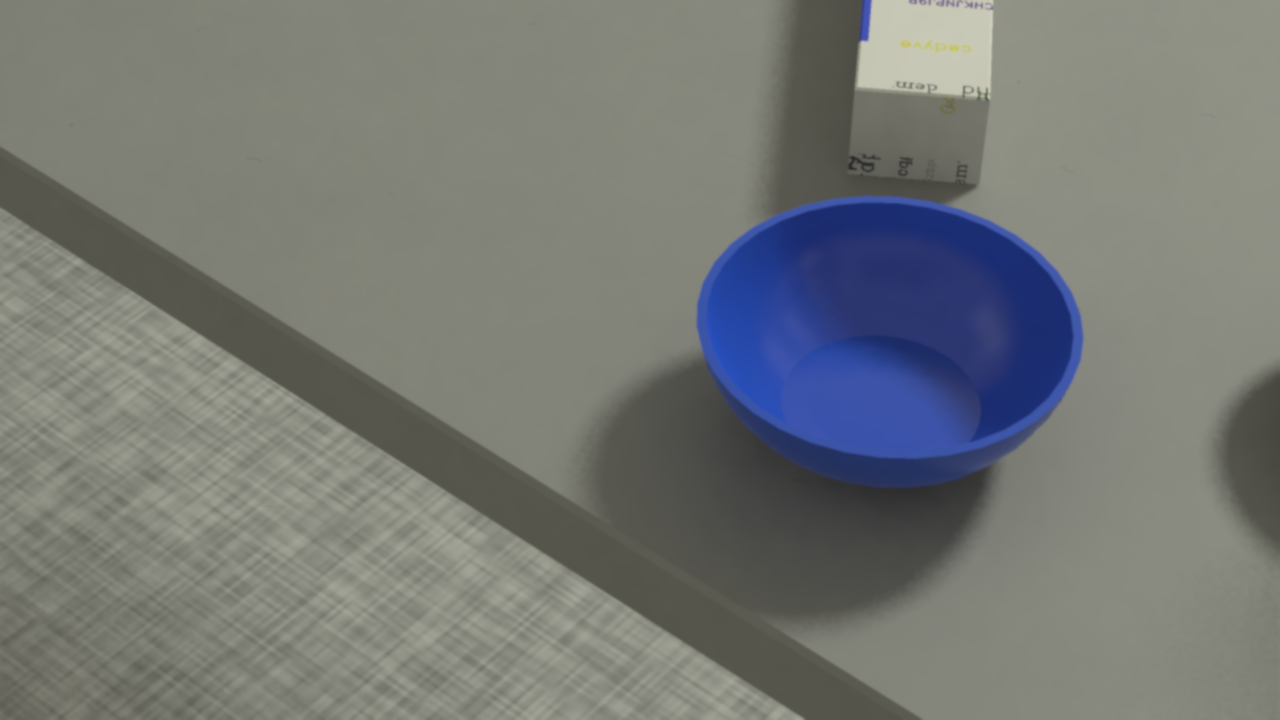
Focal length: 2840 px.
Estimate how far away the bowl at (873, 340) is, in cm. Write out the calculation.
True span ≈ 11.4 cm
Edges: (698, 332), (1081, 351)
Span in pixels = sqrt((1081 - 698)^2 + (351 - 332)^2) = 383 px
Depth = focal length * true span / span in pixels = 2840 * 11.4 / 383 = 84.5 cm
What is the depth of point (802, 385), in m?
0.879
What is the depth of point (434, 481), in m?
0.890
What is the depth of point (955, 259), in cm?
89.1
